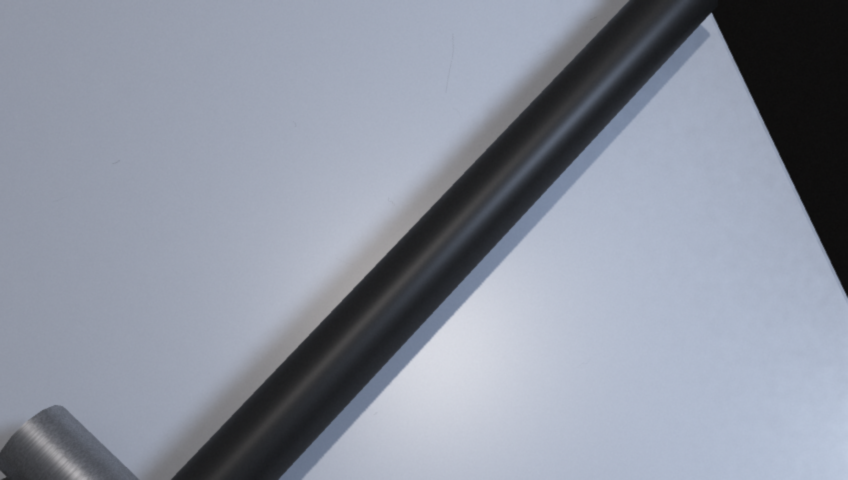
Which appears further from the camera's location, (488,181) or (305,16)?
(305,16)

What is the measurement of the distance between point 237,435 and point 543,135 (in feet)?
0.460

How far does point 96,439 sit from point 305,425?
0.067 meters

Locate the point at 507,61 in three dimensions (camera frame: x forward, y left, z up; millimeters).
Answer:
(463, -31, 65)

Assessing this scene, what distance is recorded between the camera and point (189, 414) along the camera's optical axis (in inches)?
16.43

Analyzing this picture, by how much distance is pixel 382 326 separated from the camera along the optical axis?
1.315 feet

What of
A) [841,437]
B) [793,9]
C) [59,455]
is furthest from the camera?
[793,9]

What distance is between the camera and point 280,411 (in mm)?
390

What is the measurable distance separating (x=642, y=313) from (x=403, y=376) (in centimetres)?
8.4

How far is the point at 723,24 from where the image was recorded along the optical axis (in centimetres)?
76.9

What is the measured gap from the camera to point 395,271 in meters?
0.406

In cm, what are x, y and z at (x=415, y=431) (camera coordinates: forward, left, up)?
(41.6, 0.3, -6.3)

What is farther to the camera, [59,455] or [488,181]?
[488,181]

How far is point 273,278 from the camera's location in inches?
17.07

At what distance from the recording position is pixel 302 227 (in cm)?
44.0

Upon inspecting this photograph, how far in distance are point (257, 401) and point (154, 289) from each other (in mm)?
65

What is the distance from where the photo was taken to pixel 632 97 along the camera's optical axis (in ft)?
1.447

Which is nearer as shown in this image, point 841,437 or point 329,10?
point 841,437

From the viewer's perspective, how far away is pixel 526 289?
43.3 centimetres

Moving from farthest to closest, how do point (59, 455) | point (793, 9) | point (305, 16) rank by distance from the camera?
point (793, 9) > point (305, 16) > point (59, 455)

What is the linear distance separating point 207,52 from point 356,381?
143mm

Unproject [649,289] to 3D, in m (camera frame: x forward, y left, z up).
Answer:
(0.433, -0.077, -0.017)

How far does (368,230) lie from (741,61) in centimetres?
39.7
